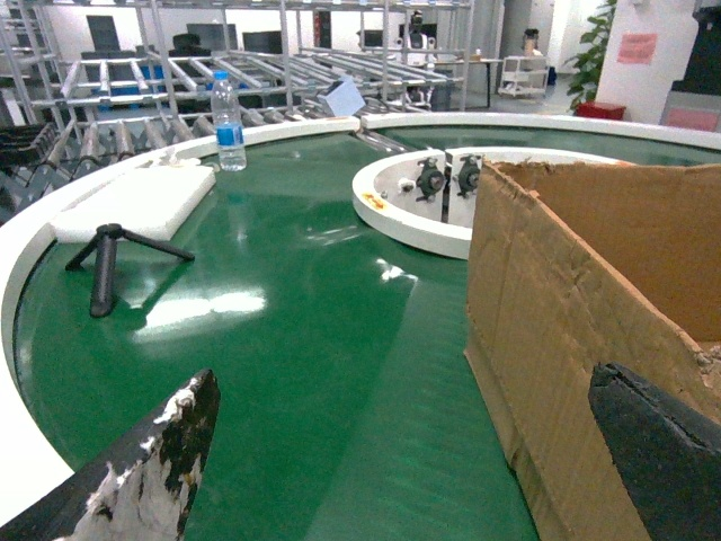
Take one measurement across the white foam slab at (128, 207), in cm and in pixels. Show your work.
True span ≈ 26.0 cm
Endpoints: (51, 221), (204, 195)
Span in the image = √((204 - 51)² + (221 - 195)²) = 155 px
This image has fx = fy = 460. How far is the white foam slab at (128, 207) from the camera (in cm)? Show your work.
Depth = focal length × true span / span in the image = 460 × 26.0 / 155 = 77.2 cm
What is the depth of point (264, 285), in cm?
61.2
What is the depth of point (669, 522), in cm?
8.2
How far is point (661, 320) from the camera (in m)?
0.165
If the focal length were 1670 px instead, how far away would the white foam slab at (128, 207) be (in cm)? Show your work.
Depth = focal length × true span / span in the image = 1670 × 26.0 / 155 = 280.1 cm
